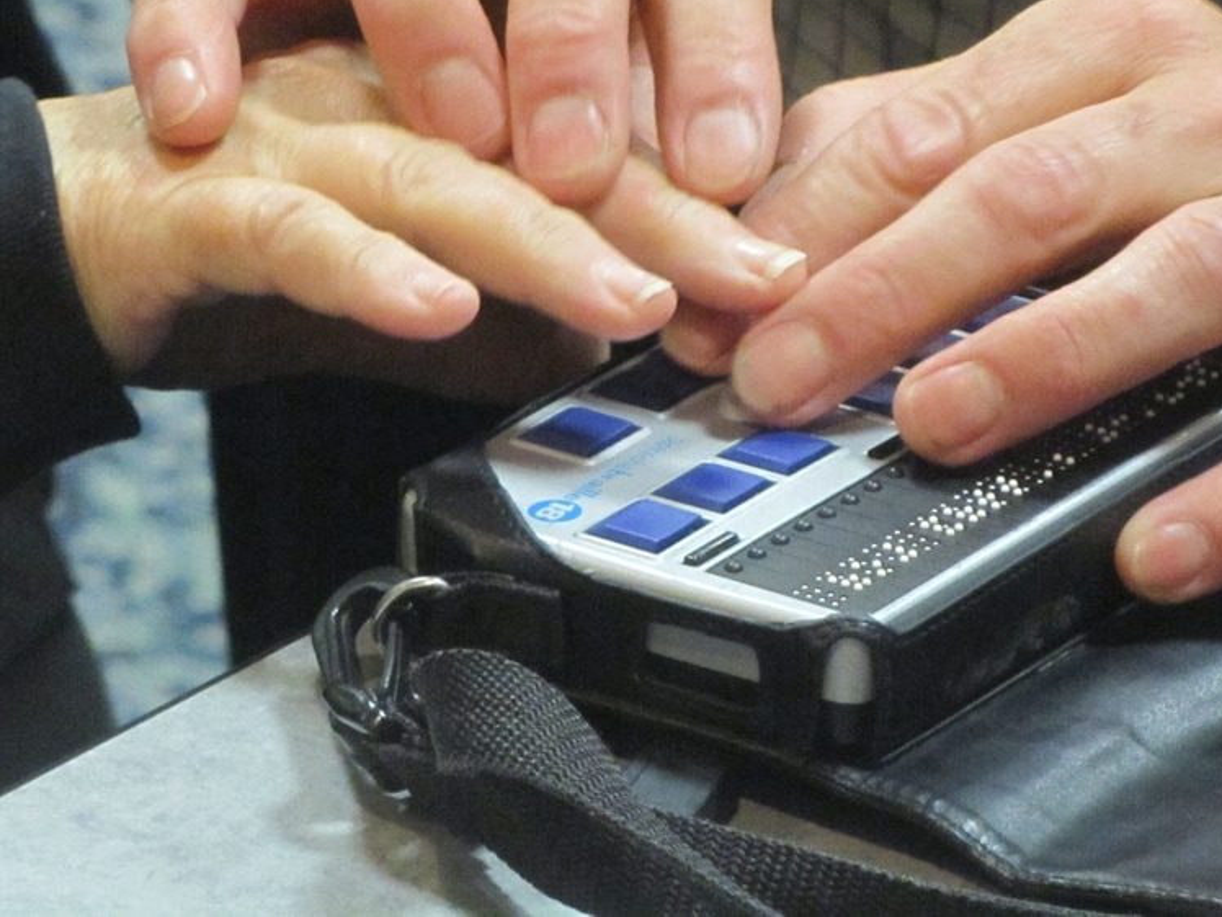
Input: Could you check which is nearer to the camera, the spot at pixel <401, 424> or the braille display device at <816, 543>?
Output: the braille display device at <816, 543>
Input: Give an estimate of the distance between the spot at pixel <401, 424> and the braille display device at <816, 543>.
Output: approx. 19.0 cm
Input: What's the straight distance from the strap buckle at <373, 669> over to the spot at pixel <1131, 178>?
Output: approx. 16.5 cm
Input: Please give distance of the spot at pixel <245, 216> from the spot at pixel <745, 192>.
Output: approx. 9.4 cm
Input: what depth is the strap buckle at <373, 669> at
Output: approx. 53.6 cm
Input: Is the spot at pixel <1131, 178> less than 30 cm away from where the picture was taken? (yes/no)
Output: no
